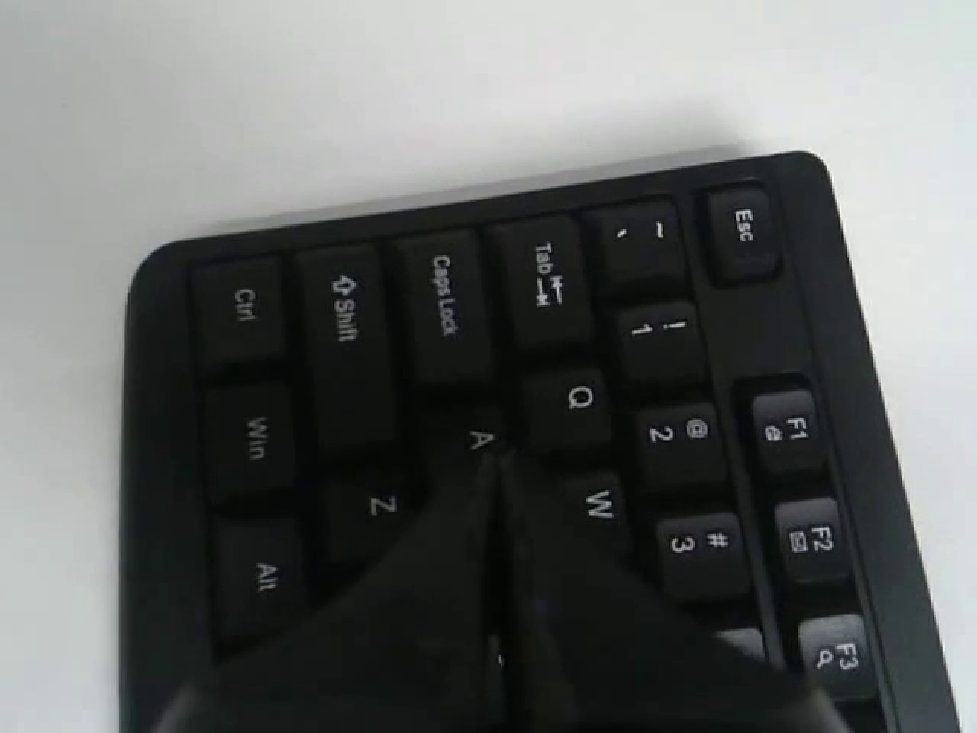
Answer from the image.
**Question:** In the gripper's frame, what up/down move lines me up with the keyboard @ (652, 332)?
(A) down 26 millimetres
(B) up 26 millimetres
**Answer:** B

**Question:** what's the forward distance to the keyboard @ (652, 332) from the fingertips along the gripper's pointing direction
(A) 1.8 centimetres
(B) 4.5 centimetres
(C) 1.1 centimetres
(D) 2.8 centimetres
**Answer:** D

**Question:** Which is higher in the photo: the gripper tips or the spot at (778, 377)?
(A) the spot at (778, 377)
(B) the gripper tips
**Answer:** A

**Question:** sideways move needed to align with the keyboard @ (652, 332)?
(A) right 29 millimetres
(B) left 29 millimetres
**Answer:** A

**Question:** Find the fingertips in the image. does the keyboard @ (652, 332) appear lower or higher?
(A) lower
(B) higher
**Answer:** B

